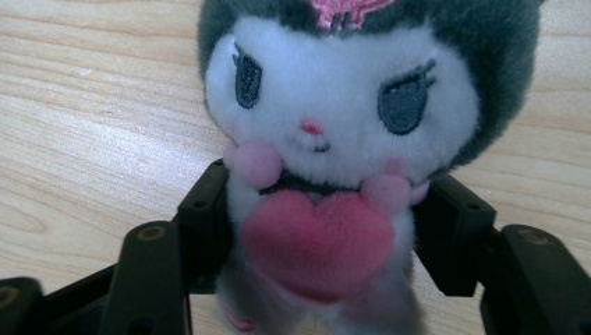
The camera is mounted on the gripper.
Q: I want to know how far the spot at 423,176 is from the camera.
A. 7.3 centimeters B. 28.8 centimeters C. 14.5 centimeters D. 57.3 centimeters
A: A
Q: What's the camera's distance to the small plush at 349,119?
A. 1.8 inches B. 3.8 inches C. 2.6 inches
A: C
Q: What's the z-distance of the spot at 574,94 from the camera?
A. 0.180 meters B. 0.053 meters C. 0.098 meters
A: C
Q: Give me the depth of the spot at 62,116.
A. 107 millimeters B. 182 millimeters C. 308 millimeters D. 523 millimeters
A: A
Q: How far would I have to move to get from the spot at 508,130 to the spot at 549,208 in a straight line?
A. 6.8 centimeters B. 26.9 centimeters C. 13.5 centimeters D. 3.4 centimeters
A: D
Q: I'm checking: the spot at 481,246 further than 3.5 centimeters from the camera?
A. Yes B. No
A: A
